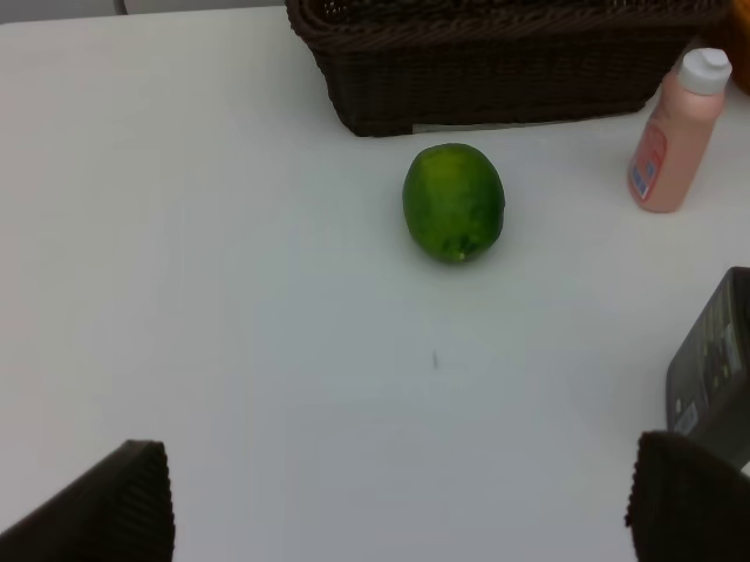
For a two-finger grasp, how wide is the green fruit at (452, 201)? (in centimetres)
~6 cm.
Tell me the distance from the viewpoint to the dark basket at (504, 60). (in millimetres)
~464 mm.
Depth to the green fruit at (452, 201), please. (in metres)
~0.42 m.
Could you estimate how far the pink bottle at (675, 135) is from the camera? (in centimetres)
~43 cm.
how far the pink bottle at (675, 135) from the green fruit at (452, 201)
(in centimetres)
~14 cm.
